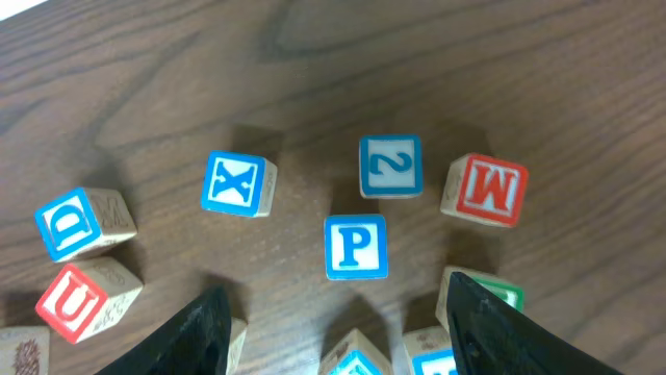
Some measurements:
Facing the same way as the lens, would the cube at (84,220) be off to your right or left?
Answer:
left
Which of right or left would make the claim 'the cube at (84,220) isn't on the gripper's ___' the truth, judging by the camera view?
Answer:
right
